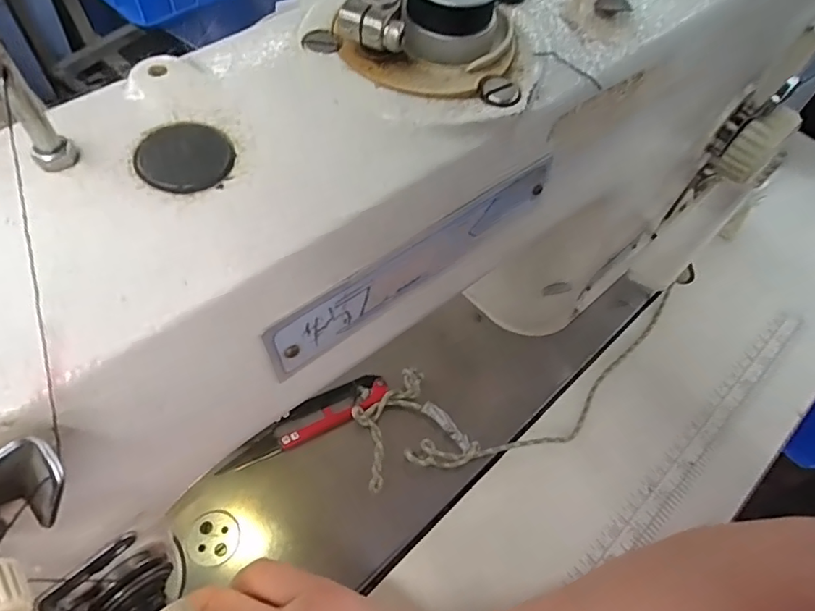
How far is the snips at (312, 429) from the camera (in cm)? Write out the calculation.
Edge pixels: (215, 472), (388, 385)
Actual size ≈ 11.2 cm
Size in the image = √((388 - 215)² + (472 - 385)²) = 194 px
Focal length ≈ 540 px
Distance from the camera = focal length × actual size / size in the image = 540 × 11.2 / 194 = 31.2 cm
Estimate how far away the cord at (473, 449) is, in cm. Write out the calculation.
Edge pixels: (351, 417), (659, 319)
Actual size ≈ 20.3 cm
Size in the image = √((659 - 351)² + (417 - 319)²) = 323 px
Distance from the camera = focal length × actual size / size in the image = 540 × 20.3 / 323 = 33.9 cm
